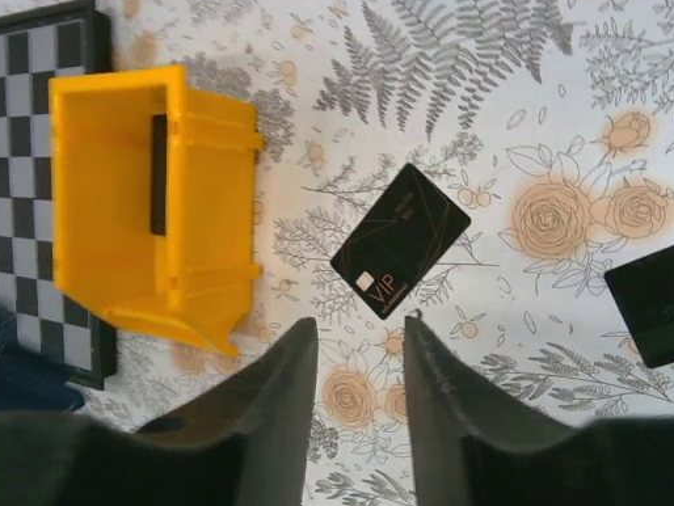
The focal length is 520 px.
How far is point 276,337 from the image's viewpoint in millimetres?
367

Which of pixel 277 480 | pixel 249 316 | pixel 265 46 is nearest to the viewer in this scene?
pixel 277 480

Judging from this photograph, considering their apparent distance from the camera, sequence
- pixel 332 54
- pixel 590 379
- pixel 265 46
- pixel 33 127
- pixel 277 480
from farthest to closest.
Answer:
pixel 33 127
pixel 265 46
pixel 332 54
pixel 590 379
pixel 277 480

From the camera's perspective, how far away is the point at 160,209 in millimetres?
407

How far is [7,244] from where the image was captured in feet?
1.62

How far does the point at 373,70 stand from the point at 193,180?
12.7 cm

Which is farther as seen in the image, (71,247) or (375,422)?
(71,247)

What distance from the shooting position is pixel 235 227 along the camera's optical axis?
0.35m

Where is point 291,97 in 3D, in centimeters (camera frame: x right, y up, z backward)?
(-3.0, 10.3, -34.6)

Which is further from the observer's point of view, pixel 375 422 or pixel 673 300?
pixel 375 422

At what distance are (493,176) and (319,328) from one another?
151 mm

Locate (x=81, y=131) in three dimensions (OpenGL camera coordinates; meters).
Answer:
(-0.173, 0.082, -0.358)

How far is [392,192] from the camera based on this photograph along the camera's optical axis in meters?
0.31

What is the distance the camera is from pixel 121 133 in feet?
1.26

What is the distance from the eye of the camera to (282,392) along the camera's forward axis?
0.09 m

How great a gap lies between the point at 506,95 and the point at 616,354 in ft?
0.49

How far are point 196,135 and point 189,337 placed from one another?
5.38 inches

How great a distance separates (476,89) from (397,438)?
216 millimetres

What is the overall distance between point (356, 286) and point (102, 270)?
0.625 ft

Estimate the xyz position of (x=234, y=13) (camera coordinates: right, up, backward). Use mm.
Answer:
(-72, 168, -366)

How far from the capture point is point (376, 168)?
0.32m

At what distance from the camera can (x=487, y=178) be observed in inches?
11.18

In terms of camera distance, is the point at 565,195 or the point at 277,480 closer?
the point at 277,480
